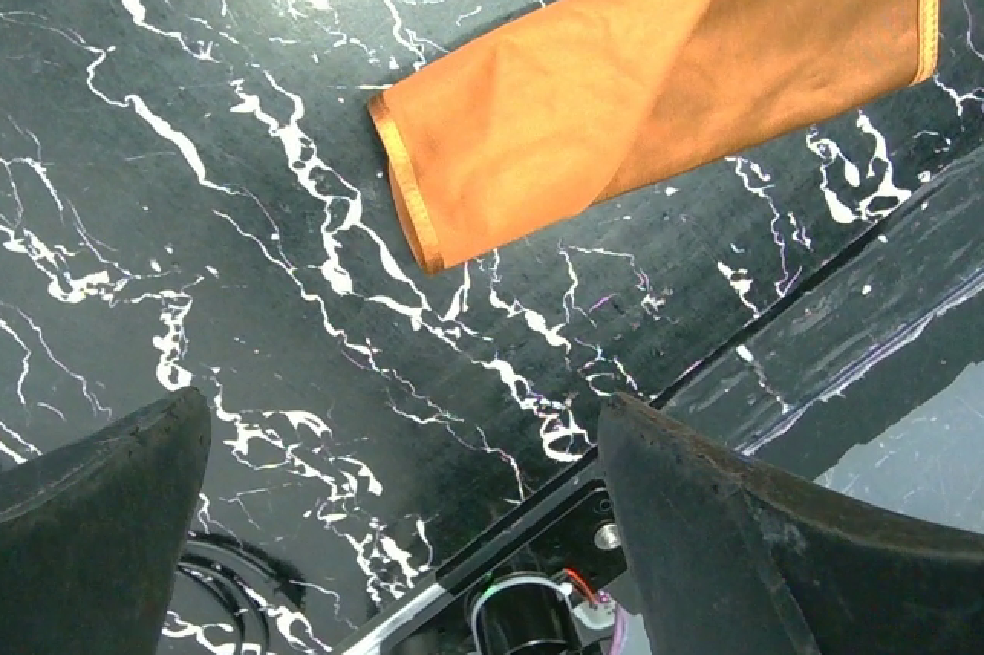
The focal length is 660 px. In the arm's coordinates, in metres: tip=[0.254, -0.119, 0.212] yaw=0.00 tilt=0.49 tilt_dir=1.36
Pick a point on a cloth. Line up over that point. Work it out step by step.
Cloth: at (736, 39)
Where the gripper would land: (363, 200)
Offset right in the image: about 0.170 m
Offset up in the image: about 0.076 m
Image right, in the arm's axes = (cos(yaw), sin(yaw)) = (cos(0.00), sin(0.00)) = (1.000, 0.000)
Image up, in the arm's axes = (-sin(yaw), cos(yaw)) = (0.000, 1.000)
Move = offset right * image right + offset up * image up = 0.170 * (1.000, 0.000) + 0.076 * (0.000, 1.000) = (0.170, 0.076) m
Target = tip + move = (0.254, -0.119) + (0.170, 0.076) = (0.424, -0.043) m
Distance to move = sqrt(0.170^2 + 0.076^2) = 0.186 m
Lined up before moving (within 0.02 m)? 0.186 >= 0.02, so no
